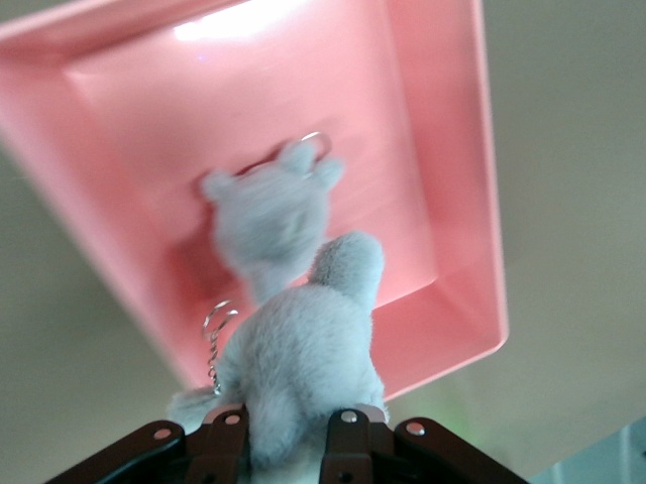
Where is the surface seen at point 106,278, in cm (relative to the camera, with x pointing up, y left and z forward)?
(-2.9, 17.8, 31.6)

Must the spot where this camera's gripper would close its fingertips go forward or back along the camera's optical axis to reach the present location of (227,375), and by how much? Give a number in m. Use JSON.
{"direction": "back", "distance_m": 0.031}

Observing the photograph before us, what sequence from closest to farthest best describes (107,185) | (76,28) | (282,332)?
1. (282,332)
2. (76,28)
3. (107,185)

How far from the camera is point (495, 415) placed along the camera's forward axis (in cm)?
56.7

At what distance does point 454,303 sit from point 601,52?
25.9 centimetres

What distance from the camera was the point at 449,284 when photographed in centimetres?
39.3

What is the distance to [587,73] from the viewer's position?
34.8 cm

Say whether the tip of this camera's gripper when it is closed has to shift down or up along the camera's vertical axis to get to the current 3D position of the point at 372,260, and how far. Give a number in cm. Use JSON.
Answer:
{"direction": "up", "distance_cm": 5.2}

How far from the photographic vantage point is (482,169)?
0.26 m

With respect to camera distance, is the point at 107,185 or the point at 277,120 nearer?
the point at 107,185

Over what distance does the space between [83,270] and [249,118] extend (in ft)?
0.59

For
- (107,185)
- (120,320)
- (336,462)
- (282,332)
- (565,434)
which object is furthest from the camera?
(565,434)

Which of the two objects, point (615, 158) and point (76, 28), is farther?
point (615, 158)

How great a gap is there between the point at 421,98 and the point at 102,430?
1.395ft

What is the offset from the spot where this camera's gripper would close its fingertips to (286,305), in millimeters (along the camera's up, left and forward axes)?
(38, 3, -26)

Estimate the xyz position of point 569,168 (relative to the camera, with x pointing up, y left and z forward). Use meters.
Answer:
(0.076, -0.248, 0.393)

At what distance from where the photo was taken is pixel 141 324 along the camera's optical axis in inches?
13.50

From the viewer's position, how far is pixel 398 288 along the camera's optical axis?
40.5 centimetres

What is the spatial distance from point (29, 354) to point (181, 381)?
12.8 centimetres

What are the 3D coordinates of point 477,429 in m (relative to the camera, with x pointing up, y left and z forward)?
(-0.273, -0.225, 0.570)

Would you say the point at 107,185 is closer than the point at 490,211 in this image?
Yes

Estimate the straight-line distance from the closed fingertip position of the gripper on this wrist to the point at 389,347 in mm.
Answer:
219

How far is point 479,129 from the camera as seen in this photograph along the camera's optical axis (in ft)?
0.80

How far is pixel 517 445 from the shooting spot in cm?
62.5

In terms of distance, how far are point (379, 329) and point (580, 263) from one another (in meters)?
0.27

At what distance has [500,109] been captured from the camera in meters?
0.34

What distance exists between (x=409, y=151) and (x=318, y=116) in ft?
0.28
